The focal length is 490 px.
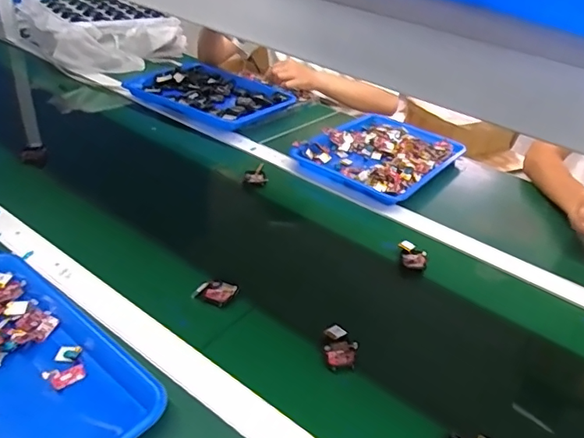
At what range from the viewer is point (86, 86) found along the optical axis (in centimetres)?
122.7

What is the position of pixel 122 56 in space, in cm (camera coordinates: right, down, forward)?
(-40.1, -39.3, 122.6)

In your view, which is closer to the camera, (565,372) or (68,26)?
(565,372)

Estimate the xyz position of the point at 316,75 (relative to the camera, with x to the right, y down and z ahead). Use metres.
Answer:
(0.059, -0.329, 1.127)

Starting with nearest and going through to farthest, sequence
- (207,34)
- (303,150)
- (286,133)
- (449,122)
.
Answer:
(303,150)
(286,133)
(207,34)
(449,122)

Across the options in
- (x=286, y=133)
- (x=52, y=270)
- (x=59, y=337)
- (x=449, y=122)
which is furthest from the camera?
(x=449, y=122)

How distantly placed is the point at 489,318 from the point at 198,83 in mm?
785

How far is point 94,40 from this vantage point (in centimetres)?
121.9

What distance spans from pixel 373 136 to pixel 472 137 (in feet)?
4.363

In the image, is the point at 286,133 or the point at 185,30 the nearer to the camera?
the point at 286,133

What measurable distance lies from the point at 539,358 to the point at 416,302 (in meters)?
0.459

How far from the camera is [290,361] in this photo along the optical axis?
0.592m

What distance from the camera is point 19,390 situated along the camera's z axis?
524 mm

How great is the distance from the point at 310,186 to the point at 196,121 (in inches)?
12.64

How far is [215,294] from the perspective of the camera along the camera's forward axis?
62.6 cm

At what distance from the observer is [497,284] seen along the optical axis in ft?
2.244

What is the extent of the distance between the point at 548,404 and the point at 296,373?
0.651 m

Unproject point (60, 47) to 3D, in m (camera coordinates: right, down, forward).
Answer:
(-0.524, -0.396, 1.181)

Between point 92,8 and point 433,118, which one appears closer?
point 92,8

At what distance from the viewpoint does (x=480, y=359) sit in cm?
70.2

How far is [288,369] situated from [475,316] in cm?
28.5

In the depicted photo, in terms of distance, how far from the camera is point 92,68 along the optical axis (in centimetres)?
126.5

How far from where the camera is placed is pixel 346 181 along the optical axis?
86.3 cm
